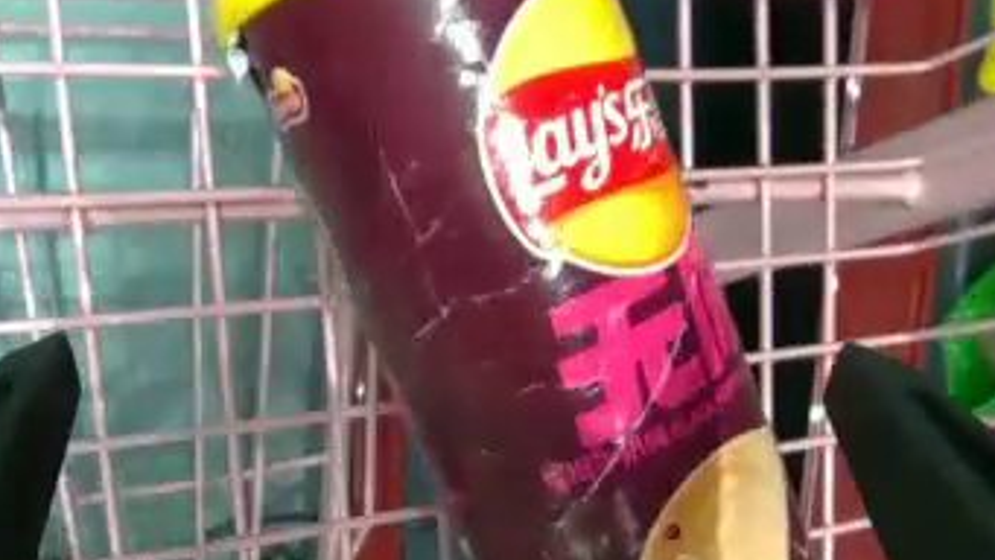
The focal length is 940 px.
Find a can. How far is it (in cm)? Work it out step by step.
Pixel: (622, 371)
Endpoints: (433, 461), (741, 352)
Span in pixels = √((741 − 433)² + (461 − 352)²) = 327 px
Real span ≈ 5.9 cm
Depth = focal length × real span ÷ span in pixels = 940 × 5.9 ÷ 327 = 17.0 cm
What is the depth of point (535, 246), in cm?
15.4
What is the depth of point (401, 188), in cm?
15.6
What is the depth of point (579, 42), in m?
0.152
